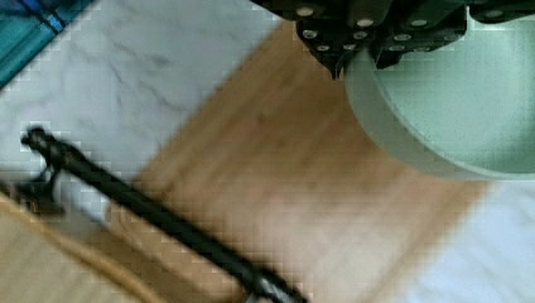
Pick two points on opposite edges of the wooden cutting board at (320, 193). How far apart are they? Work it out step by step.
Real span: about 28.3 cm
Edge pixels: (208, 101), (415, 271)
Span in pixels = sqrt((415 - 208)^2 + (271 - 101)^2) = 268 px
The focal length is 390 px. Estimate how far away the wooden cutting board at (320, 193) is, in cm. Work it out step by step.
Distance from the camera = focal length * real span / span in pixels = 390 * 28.3 / 268 = 41.2 cm
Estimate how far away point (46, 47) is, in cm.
48.9
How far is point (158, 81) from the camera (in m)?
0.466
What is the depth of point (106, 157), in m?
0.452
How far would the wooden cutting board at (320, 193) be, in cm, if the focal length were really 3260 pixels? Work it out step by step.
Distance from the camera = focal length * real span / span in pixels = 3260 * 28.3 / 268 = 344.2 cm
